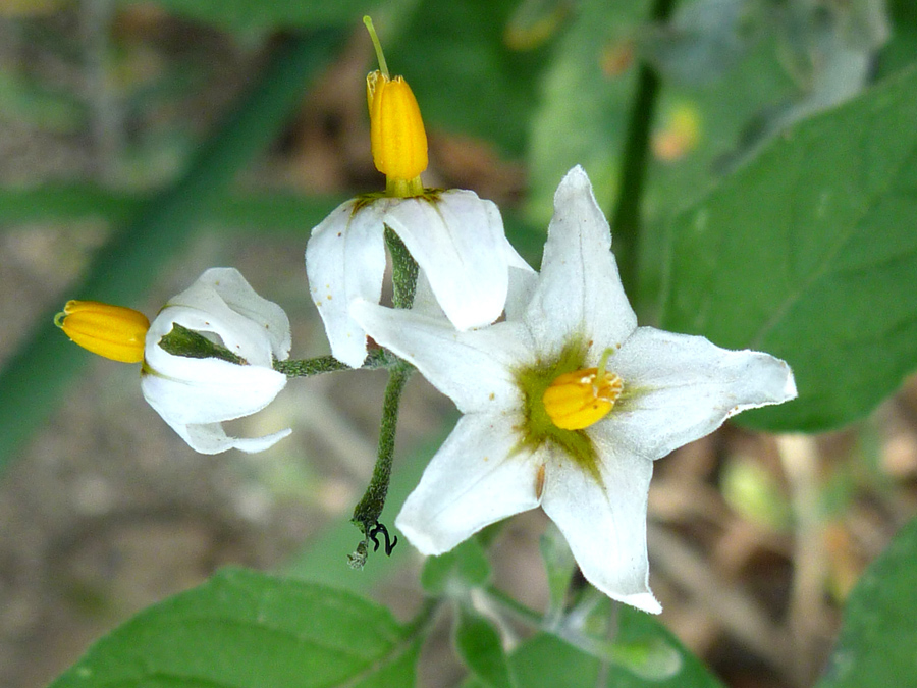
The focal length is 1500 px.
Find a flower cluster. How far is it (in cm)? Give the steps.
Pixel: (471, 347)
Opposite edges: (68, 306), (792, 398)
Size in pixels = sqrt((792 - 68)^2 + (398 - 306)^2) = 730 px
Actual size ≈ 2.7 cm
Depth = focal length * actual size / size in pixels = 1500 * 2.7 / 730 = 5.5 cm
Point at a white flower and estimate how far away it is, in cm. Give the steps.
Pixel: (569, 387)
Opposite edges: (410, 537), (669, 332)
Size in pixels = sqrt((669 - 410)^2 + (537 - 332)^2) = 330 px
Actual size ≈ 1.2 cm
Depth = focal length * actual size / size in pixels = 1500 * 1.2 / 330 = 5.5 cm
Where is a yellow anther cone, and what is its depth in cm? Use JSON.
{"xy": [395, 127], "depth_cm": 5.6}
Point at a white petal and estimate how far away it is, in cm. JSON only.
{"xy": [578, 276], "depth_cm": 5.5}
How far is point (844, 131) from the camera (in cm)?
6.3
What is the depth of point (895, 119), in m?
0.063
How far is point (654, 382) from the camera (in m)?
0.057
